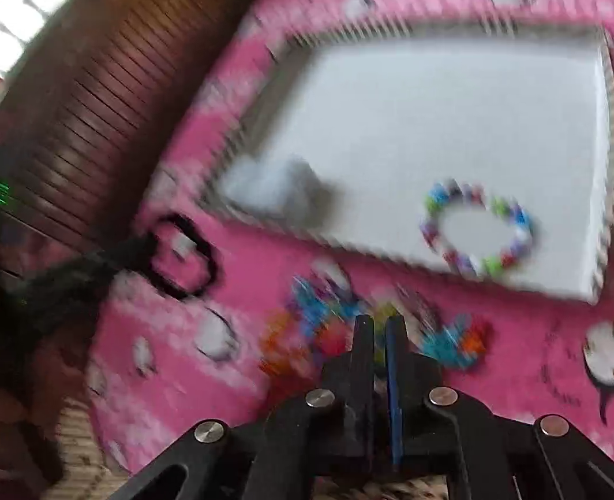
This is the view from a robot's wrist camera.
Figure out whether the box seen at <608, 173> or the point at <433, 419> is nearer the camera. point at <433, 419>
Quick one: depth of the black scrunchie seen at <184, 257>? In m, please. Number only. 0.363
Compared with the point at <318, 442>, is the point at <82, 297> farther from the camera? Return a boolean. true
